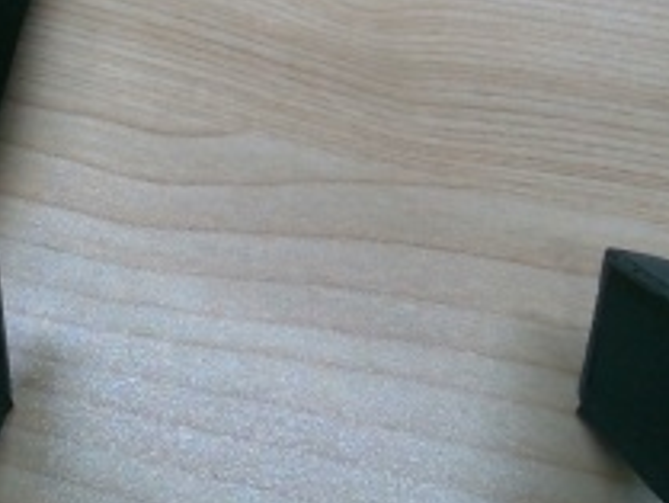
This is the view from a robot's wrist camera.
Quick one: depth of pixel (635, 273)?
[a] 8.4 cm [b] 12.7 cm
a
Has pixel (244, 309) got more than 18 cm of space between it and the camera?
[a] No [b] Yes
a
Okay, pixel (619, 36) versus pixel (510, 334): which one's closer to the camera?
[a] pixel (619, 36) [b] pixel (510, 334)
b
